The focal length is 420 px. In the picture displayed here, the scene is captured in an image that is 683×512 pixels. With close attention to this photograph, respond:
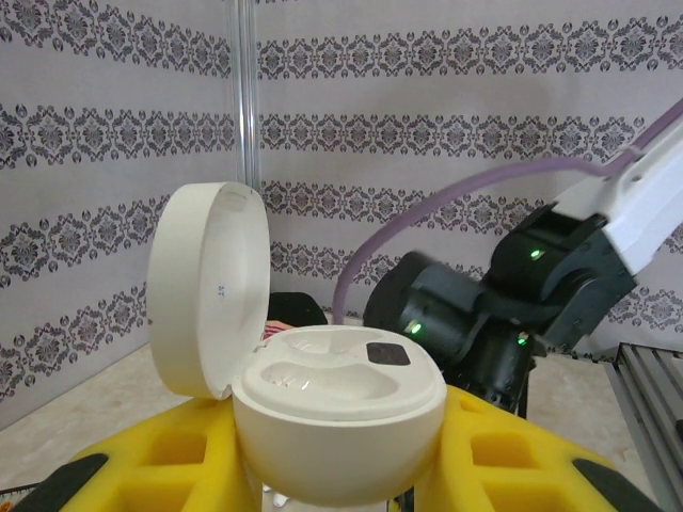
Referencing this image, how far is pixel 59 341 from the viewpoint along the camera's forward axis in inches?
21.93

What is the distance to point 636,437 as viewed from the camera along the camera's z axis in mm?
516

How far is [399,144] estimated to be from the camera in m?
0.770

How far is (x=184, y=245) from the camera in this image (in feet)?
0.248

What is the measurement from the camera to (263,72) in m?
0.828

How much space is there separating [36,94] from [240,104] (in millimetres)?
399

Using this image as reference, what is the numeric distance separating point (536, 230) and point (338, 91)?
57.8 centimetres

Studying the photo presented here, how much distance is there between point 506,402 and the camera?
288mm

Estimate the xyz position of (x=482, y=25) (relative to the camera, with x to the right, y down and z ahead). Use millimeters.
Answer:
(239, -377, 668)

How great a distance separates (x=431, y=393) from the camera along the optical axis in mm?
77

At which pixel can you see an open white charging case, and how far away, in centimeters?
[336,405], 7.1 centimeters

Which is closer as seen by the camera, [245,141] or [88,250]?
[88,250]

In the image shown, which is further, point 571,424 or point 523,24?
point 523,24

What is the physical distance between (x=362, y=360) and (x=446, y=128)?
71.4 cm

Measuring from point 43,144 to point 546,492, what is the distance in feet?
2.031

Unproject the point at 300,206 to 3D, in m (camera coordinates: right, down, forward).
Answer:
(-0.071, -0.111, 0.881)

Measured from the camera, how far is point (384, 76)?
74.5 centimetres

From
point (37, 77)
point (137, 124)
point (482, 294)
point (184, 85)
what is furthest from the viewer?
point (184, 85)
